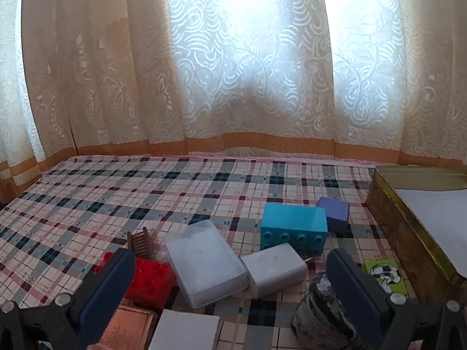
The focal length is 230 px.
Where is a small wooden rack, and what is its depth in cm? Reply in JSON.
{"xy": [141, 242], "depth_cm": 21.3}
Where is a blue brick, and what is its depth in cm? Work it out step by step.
Location: (293, 230)
Edges: (260, 224), (327, 232)
Size in the image = sqrt((327 - 260)^2 + (232 - 224)^2) = 67 px
Real size ≈ 6.2 cm
Distance from the camera = focal length * real size / size in the image = 230 * 6.2 / 67 = 21.3 cm
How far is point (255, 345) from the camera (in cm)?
13.4
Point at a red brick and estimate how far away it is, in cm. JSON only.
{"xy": [148, 283], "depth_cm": 14.8}
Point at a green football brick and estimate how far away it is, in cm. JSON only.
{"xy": [385, 275], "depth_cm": 13.8}
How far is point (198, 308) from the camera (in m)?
0.164
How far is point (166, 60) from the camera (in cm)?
33.5
